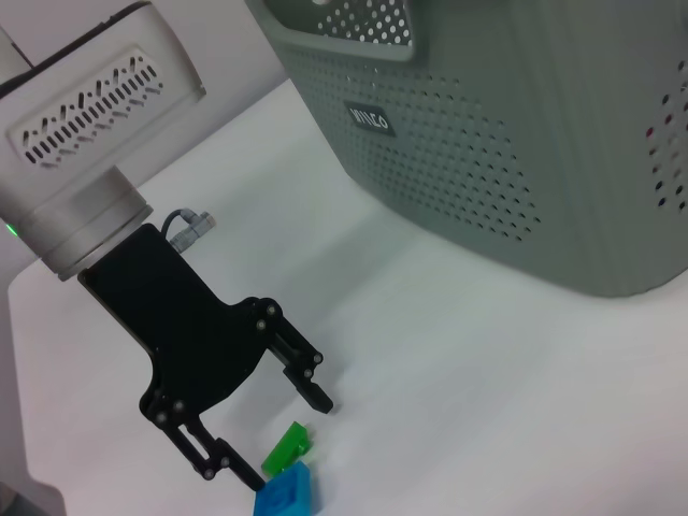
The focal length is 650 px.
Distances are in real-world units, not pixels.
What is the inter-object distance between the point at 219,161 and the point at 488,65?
53.4 centimetres

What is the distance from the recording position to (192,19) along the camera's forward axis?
2.611 ft

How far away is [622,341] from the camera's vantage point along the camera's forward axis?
0.34 meters

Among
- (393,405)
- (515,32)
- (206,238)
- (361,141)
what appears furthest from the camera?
(206,238)

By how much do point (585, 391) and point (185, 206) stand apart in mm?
508

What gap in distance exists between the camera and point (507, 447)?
0.33m

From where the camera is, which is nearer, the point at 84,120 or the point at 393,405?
the point at 84,120

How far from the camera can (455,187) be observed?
392 millimetres

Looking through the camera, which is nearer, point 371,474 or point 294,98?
point 371,474

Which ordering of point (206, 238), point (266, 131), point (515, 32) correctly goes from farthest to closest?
point (266, 131) → point (206, 238) → point (515, 32)

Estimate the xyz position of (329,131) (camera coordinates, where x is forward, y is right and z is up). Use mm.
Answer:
(526, -17, 105)

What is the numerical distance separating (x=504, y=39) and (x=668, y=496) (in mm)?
201

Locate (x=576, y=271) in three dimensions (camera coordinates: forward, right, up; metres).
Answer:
(0.358, 0.124, -0.006)

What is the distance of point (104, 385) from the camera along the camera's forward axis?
1.757ft

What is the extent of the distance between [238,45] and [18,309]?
41.2 cm

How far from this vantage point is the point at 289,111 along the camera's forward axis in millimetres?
783

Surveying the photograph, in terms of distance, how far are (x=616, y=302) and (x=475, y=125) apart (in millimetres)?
127

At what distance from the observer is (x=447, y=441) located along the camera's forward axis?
0.34 meters

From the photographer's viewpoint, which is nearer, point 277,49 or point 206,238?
point 277,49

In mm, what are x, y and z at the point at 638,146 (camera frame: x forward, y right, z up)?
(295, 129, 51)

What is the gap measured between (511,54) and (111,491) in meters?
0.37

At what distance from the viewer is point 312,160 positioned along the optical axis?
0.66 m

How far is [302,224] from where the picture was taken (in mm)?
574
